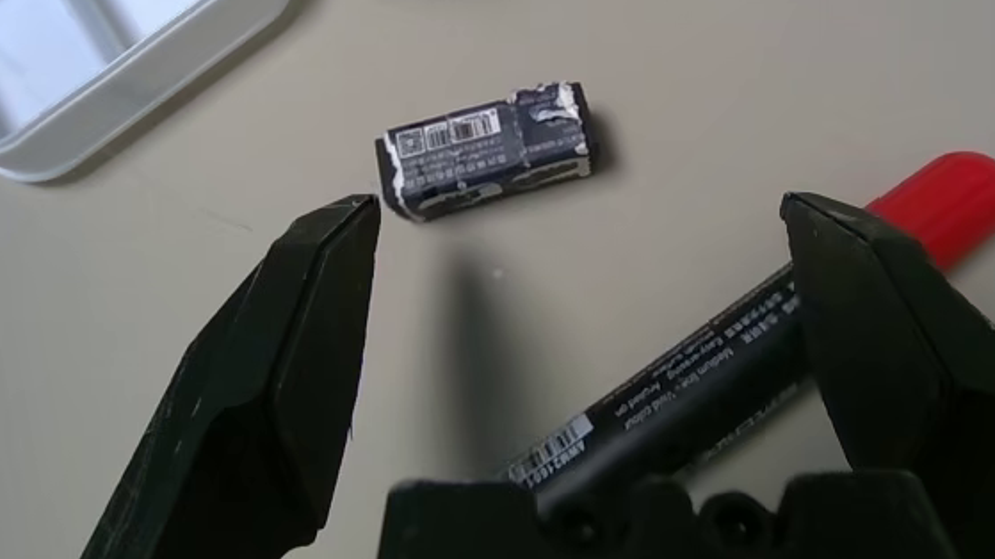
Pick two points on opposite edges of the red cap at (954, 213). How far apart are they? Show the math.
Physical size ≈ 1.7 cm
Endpoints: (921, 169), (978, 244)
Size in the image = √((978 - 921)² + (244 - 169)²) = 94 px
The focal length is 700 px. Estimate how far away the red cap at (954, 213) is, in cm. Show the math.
Distance from the camera = focal length · physical size / size in the image = 700 · 1.7 / 94 = 12.7 cm
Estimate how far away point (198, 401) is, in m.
0.075
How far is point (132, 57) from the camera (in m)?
0.149
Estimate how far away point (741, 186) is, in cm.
13.6
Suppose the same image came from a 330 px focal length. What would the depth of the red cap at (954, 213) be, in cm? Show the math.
Distance from the camera = focal length · physical size / size in the image = 330 · 1.7 / 94 = 6.0 cm
